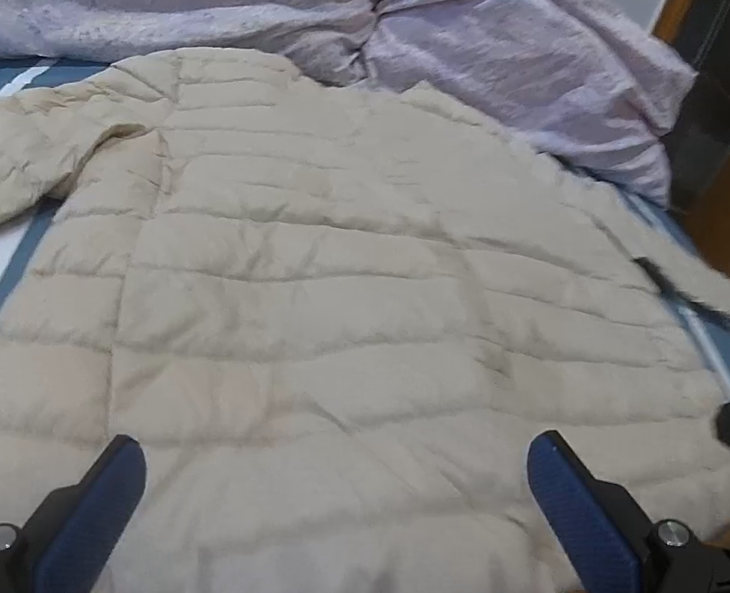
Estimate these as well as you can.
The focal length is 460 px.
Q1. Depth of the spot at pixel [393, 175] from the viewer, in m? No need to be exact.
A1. 0.37

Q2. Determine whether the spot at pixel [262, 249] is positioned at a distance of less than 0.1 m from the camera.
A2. no

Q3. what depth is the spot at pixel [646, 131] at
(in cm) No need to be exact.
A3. 64

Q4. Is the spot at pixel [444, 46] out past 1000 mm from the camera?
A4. no

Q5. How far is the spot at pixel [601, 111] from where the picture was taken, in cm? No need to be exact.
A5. 57

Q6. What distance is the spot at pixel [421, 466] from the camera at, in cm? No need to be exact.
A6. 18

